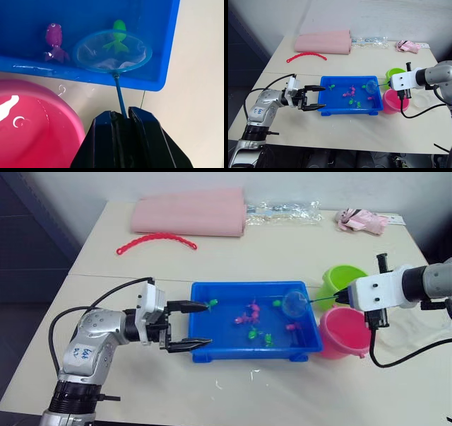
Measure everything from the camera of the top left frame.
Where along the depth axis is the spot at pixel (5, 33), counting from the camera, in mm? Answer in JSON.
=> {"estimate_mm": 163}
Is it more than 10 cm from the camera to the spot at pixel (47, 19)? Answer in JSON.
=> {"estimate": true}
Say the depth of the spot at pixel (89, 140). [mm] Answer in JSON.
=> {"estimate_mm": 67}
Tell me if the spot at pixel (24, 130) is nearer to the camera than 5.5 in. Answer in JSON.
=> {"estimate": false}
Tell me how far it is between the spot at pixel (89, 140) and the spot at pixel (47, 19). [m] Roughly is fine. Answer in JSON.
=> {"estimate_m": 0.15}
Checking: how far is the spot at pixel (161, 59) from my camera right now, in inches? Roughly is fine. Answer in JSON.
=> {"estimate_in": 9}
